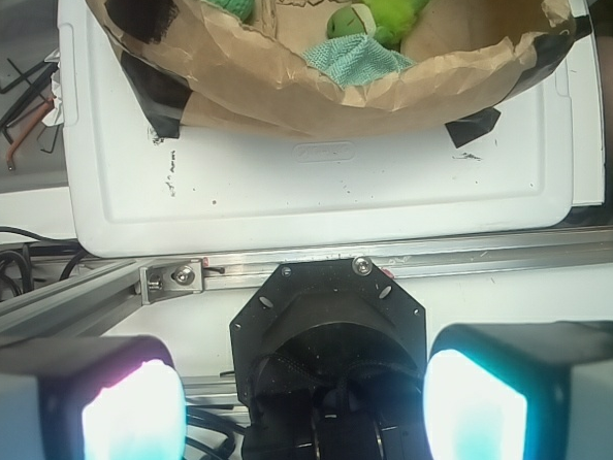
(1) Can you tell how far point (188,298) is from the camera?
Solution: around 0.295 m
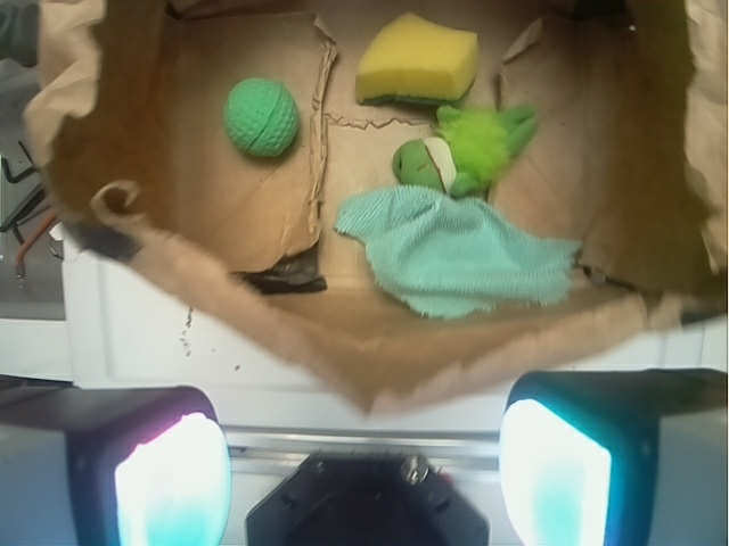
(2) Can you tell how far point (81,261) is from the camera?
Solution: around 0.259 m
